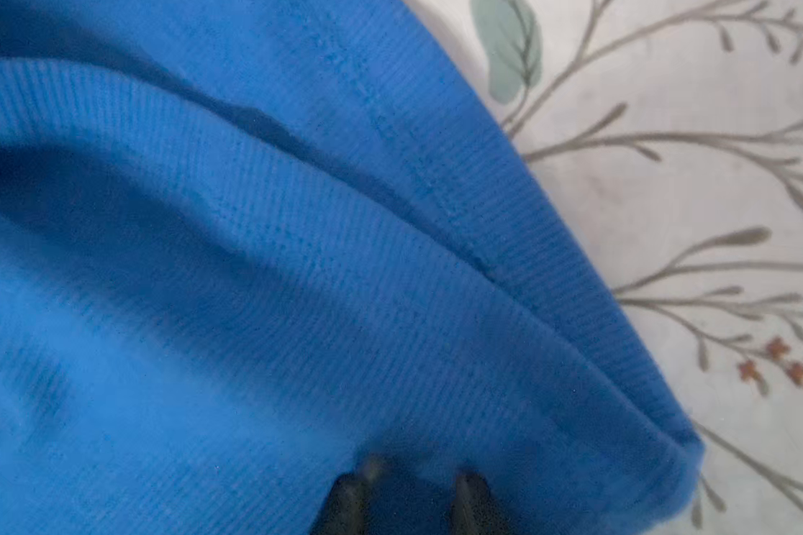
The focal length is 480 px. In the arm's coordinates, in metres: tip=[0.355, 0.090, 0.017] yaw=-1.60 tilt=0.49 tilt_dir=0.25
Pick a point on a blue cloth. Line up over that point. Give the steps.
Blue cloth: pixel (150, 244)
Where the gripper would land: (407, 502)
Gap right in the image: about -0.053 m
Gap up in the image: about 0.047 m
Image right, in the arm's axes = (cos(yaw), sin(yaw)) = (cos(-1.60), sin(-1.60)) = (-0.029, -1.000)
Image up, in the arm's axes = (-sin(yaw), cos(yaw)) = (1.000, -0.029)
Move = gap right * image right + gap up * image up = -0.053 * (-0.029, -1.000) + 0.047 * (1.000, -0.029) = (0.049, 0.052) m
Goal = tip + move = (0.355, 0.090) + (0.049, 0.052) = (0.404, 0.142) m
Distance to move = sqrt(0.049^2 + 0.052^2) = 0.071 m
Already lined up (within 0.02 m)? 0.071 >= 0.02, so no
